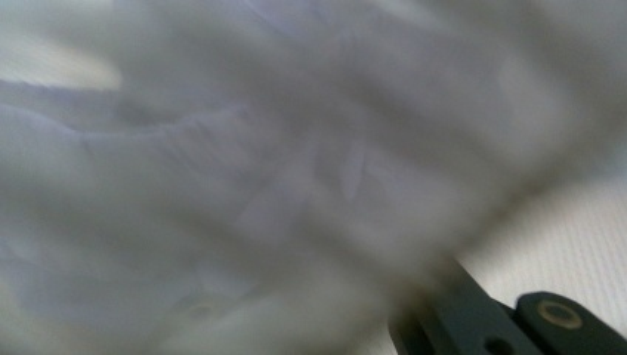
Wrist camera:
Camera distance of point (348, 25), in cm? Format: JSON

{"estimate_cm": 21.6}

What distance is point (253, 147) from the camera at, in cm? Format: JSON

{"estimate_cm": 17.4}

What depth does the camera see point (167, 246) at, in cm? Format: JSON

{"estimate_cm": 15.0}

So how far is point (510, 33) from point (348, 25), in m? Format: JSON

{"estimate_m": 0.114}

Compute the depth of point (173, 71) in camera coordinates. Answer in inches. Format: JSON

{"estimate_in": 7.6}

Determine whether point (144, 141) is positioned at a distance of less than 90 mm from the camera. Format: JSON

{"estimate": false}

